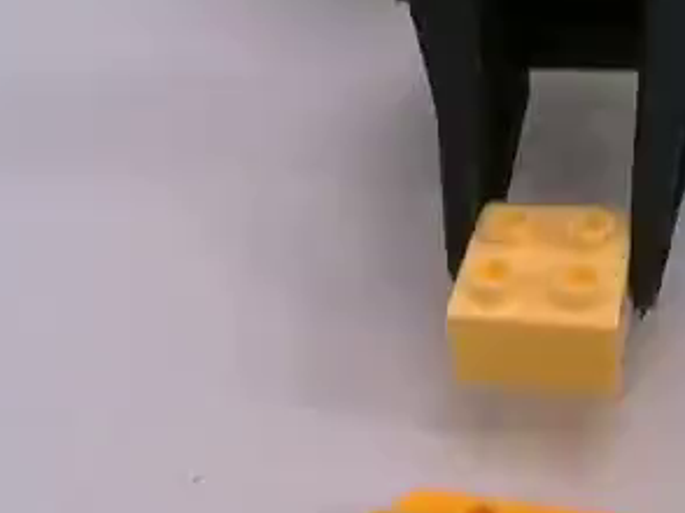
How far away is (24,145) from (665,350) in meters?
0.20

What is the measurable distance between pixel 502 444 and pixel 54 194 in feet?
0.52

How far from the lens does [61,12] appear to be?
359 mm

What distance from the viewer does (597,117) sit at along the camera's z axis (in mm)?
269

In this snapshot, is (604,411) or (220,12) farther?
(220,12)

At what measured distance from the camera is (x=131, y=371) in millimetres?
229

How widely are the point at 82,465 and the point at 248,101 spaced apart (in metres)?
0.13

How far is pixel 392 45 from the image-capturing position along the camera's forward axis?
312 mm

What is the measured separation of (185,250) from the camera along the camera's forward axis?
0.842ft

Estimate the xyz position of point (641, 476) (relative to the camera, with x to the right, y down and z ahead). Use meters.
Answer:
(0.063, 0.046, 0.183)

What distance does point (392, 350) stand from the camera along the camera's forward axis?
0.718 ft

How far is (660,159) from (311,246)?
0.11 meters

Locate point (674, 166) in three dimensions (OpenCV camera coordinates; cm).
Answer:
(6.4, -1.8, 17.0)

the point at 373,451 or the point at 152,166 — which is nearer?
the point at 373,451

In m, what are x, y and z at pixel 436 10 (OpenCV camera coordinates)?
(0.020, -0.050, 0.188)

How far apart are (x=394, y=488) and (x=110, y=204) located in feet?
0.43

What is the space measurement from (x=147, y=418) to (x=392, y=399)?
0.06 metres

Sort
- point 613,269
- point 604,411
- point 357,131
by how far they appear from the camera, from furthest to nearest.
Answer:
point 357,131 > point 604,411 > point 613,269

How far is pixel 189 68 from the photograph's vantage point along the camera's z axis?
12.59 inches

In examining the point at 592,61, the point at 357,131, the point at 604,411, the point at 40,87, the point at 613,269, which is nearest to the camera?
the point at 613,269

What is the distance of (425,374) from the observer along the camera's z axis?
0.21m

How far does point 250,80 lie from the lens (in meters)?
0.31

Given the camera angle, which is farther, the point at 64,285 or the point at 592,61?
the point at 64,285
